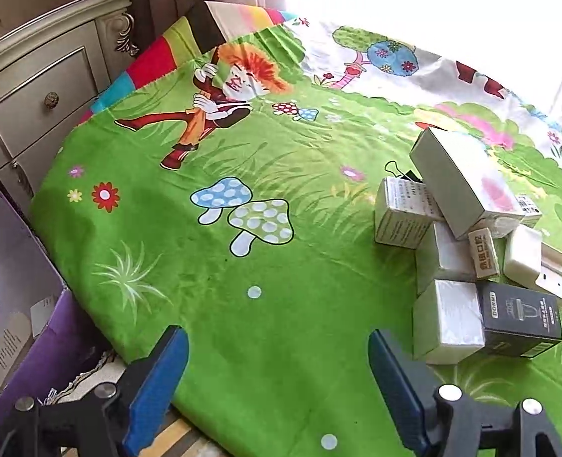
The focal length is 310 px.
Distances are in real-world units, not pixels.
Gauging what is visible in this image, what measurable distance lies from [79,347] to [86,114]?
27.0 cm

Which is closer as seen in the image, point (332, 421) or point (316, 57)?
point (332, 421)

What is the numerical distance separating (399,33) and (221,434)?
66.6cm

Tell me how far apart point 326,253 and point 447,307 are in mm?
102

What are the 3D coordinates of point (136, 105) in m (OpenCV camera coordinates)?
(-0.181, -0.159, 0.336)

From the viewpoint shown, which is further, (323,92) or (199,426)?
(323,92)

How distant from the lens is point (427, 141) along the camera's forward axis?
0.216m

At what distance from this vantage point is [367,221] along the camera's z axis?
0.258 meters

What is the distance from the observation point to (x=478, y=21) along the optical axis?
385 mm

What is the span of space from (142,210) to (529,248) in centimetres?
35.8

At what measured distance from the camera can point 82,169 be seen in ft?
0.868

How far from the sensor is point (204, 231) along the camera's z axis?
245 millimetres

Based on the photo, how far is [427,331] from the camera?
0.169 meters

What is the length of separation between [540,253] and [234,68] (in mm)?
444

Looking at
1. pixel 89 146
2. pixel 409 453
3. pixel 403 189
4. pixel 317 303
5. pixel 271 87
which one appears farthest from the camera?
pixel 271 87

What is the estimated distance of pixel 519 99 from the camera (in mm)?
400

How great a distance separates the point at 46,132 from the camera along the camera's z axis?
398 mm

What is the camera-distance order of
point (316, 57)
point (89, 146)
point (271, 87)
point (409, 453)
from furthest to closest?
point (316, 57) → point (271, 87) → point (89, 146) → point (409, 453)

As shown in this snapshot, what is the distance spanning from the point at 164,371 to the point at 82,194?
0.239 metres

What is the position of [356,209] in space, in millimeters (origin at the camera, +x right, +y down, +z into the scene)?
(67, -17, 267)

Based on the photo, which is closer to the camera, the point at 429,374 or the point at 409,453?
the point at 429,374

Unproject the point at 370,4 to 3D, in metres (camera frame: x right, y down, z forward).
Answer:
(0.177, -0.452, 0.475)

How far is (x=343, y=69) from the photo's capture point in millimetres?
480
